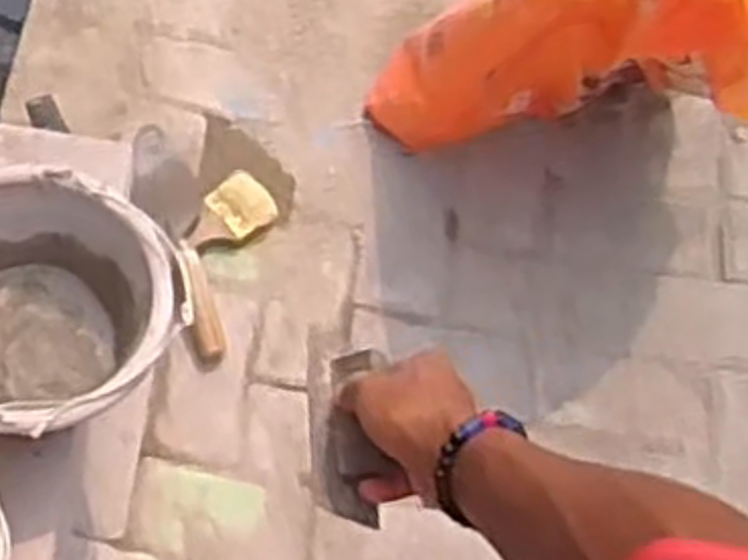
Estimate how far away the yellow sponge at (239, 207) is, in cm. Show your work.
Edges: (203, 208), (279, 208)
True size: about 8.9 cm
Size in pixels = 279 - 203 = 76 px
Focal length: about 1310 px
Depth = focal length * true size / size in pixels = 1310 * 8.9 / 76 = 153.4 cm
